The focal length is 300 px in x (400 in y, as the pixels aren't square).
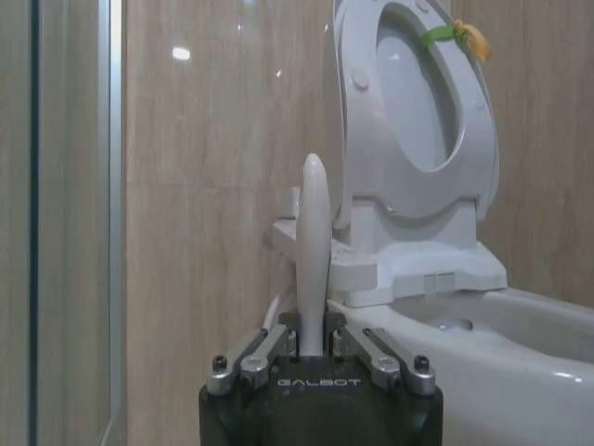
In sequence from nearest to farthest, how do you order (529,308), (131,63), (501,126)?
(529,308) < (131,63) < (501,126)

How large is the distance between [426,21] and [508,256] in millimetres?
613

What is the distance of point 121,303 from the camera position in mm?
688

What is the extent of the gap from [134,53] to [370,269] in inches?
27.55

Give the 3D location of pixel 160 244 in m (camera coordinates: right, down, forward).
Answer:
(-0.345, 0.038, 0.741)

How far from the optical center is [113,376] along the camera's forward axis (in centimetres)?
67.3

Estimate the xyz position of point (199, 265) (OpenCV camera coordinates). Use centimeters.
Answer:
(-26.0, 8.0, 77.6)

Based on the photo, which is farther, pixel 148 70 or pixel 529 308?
pixel 148 70

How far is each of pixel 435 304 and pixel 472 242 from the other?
6.75 inches

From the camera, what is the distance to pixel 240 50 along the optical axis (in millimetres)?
829

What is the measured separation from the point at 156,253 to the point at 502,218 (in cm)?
103.8

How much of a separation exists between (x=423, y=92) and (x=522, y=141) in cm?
43.9

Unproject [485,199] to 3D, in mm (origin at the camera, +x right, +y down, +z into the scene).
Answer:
(423, -42, 675)

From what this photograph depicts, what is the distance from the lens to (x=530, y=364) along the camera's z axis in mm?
302

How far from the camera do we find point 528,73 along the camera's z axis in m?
0.899

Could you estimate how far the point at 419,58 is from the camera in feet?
2.365

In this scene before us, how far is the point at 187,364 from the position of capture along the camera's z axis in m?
0.766

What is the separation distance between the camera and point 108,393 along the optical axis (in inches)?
26.22

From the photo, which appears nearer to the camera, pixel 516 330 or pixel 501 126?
pixel 516 330

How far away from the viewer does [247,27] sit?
839 mm

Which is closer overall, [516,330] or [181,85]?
[516,330]

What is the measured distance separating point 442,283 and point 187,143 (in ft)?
2.117

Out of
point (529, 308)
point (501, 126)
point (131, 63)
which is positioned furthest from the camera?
point (501, 126)
